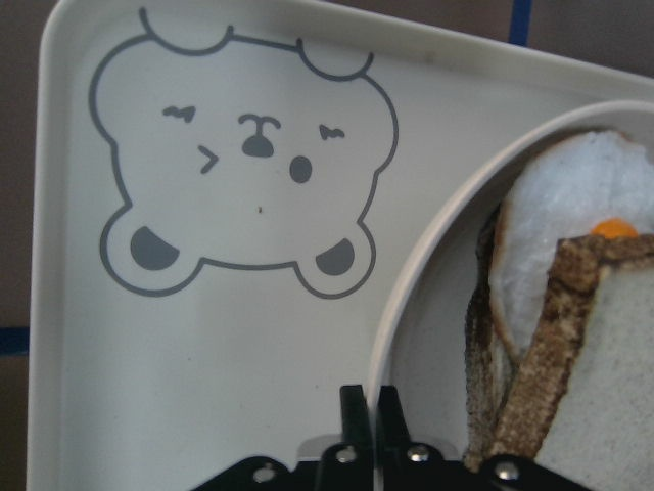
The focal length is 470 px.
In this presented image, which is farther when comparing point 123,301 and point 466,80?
point 466,80

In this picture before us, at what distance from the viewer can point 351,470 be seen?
0.354 ft

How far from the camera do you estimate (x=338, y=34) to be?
0.185 meters

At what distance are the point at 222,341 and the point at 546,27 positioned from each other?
201 mm

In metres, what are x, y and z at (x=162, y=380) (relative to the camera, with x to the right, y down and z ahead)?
(-0.063, 0.050, 0.178)

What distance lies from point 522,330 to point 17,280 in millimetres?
177

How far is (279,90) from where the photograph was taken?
181 mm

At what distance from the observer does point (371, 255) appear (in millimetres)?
201

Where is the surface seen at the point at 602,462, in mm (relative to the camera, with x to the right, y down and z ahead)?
(96, 76, 167)

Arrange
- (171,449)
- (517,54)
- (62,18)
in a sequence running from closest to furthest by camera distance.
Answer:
(62,18) → (171,449) → (517,54)

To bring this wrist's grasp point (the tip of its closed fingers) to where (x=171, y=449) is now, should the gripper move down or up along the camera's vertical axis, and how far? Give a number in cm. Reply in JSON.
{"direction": "down", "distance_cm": 2.0}

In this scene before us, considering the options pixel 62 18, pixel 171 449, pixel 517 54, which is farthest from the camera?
pixel 517 54

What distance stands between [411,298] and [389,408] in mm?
53

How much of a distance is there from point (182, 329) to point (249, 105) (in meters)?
0.088

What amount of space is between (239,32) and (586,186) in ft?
0.458

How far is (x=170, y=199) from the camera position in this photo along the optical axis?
17.5cm

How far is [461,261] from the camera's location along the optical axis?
190 mm

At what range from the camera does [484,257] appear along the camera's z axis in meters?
0.183

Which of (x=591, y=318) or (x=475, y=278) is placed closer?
(x=591, y=318)

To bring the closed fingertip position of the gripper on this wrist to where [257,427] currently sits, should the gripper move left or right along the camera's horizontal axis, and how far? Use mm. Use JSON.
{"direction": "left", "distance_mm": 42}

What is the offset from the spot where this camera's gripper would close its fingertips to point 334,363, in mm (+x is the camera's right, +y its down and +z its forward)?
(-10, -9, 39)

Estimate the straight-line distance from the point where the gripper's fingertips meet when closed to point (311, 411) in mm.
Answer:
44

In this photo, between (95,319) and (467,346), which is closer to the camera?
(95,319)

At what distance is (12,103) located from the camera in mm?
157

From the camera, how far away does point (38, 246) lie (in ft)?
0.520

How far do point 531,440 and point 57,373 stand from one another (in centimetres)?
16.4

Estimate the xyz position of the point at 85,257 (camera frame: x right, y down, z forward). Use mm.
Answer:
(-86, 3, 167)
